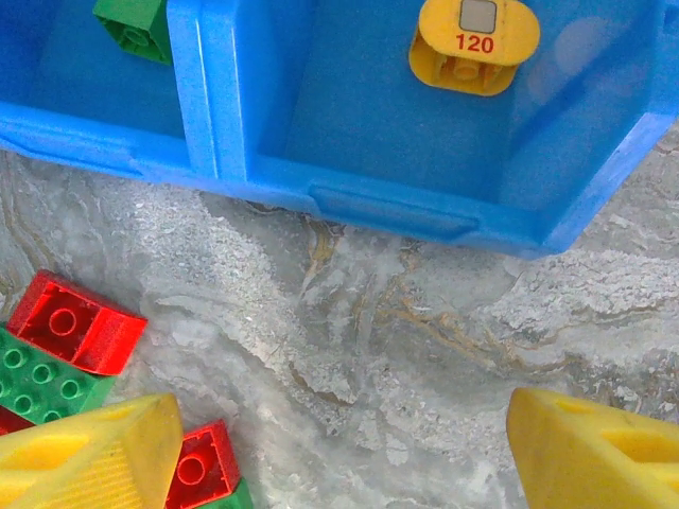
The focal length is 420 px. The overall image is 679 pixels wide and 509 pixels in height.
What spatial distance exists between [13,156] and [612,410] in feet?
0.988

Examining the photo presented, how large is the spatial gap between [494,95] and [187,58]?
7.01 inches

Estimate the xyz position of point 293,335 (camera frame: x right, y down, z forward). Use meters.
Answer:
(-0.026, 0.044, 0.225)

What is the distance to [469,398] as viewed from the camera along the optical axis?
0.221 m

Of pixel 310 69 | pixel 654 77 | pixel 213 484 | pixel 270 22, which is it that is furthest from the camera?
pixel 310 69

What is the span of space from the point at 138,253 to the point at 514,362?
21.5 centimetres

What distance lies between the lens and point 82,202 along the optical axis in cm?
23.4

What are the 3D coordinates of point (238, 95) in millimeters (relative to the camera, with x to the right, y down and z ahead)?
(-37, -57, 147)

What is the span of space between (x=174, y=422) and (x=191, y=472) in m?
0.127

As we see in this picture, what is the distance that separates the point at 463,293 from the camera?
0.229 m

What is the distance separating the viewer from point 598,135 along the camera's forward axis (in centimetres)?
14.8

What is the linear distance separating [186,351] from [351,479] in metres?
0.111

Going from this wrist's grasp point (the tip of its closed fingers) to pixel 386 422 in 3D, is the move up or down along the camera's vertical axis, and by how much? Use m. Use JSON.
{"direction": "down", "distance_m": 0.054}

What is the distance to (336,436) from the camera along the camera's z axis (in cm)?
21.8

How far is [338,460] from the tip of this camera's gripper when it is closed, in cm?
14.3

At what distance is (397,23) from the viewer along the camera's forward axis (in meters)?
0.248

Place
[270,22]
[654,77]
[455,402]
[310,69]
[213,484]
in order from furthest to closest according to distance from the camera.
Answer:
[310,69], [455,402], [213,484], [270,22], [654,77]

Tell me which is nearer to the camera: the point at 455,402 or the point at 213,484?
the point at 213,484

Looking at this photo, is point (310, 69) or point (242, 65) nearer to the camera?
point (242, 65)

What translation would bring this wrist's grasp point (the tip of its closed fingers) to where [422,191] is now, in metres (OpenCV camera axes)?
(0.034, -0.063, 0.086)

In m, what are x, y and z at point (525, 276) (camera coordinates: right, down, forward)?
(0.103, 0.012, 0.231)

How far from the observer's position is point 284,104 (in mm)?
214

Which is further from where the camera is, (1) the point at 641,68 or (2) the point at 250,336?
(2) the point at 250,336

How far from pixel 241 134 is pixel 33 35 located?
6.82 inches

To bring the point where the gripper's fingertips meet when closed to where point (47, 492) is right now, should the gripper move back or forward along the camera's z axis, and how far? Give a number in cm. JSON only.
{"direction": "back", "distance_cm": 3.8}

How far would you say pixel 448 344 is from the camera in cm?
22.5

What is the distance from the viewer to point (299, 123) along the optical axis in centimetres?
23.7
